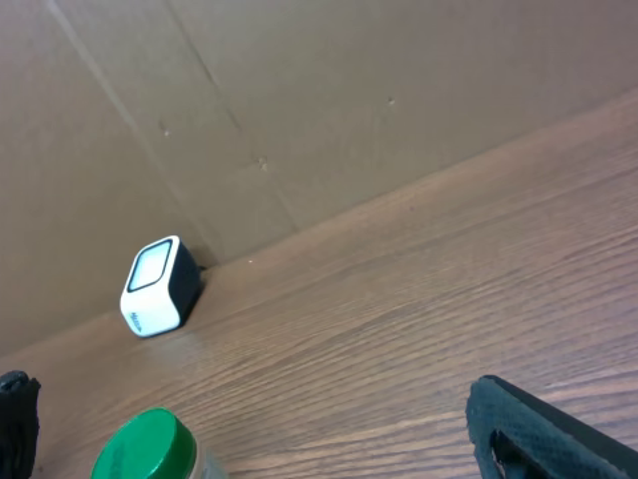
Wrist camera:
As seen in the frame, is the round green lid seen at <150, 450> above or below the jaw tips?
In the frame, the round green lid seen at <150, 450> is below the jaw tips.

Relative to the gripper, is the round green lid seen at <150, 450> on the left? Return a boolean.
True

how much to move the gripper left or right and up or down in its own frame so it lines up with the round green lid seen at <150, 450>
Move the gripper 7.2 centimeters to the left and 16.3 centimeters down.

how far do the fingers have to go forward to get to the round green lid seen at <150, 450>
11.8 centimeters more.

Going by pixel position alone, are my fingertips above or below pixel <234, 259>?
The fingertips appear below pixel <234, 259> in the image.

